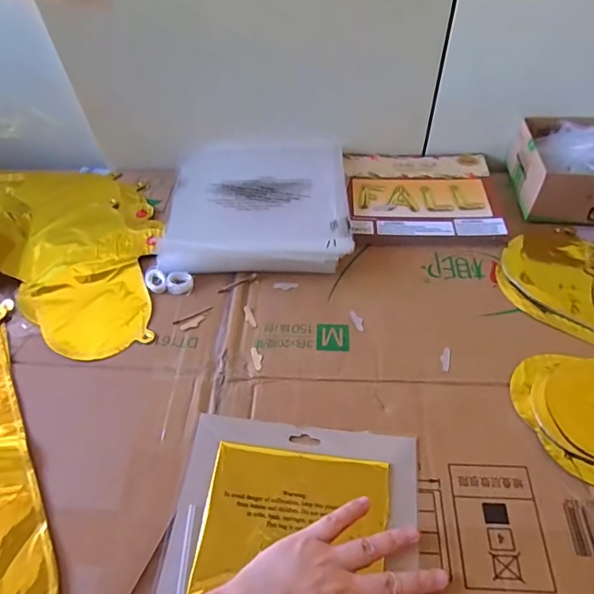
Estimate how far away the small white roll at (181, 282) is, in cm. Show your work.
Opposite edges: (166, 283), (194, 283)
Physical size: about 3.2 cm
Size in the image = 194 - 166 = 28 px
Focal length: about 460 px
Depth = focal length * physical size / size in the image = 460 * 3.2 / 28 = 52.6 cm
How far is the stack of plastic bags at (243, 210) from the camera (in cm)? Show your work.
Opposite edges: (158, 246), (354, 245)
Physical size: about 24.7 cm
Size in the image = sqrt((354 - 158)^2 + (246 - 245)^2) = 196 px
Depth = focal length * physical size / size in the image = 460 * 24.7 / 196 = 58.0 cm
